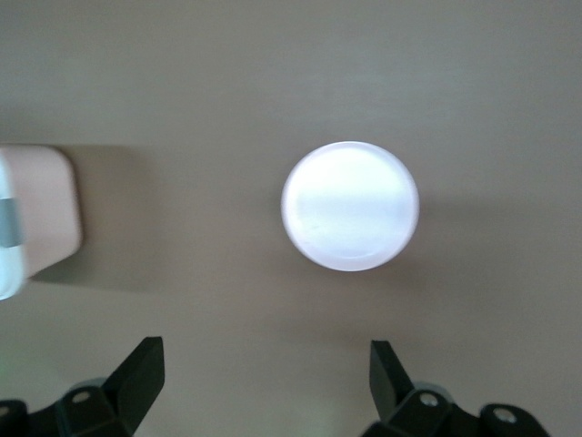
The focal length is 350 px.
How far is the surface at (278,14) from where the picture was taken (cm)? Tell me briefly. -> The estimated depth of the surface at (278,14) from the camera is 47.3 cm.
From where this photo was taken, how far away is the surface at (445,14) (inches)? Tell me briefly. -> Measured from the camera, the surface at (445,14) is 16.9 in away.
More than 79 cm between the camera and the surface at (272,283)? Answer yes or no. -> No.
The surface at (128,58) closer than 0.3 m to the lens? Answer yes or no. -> No.
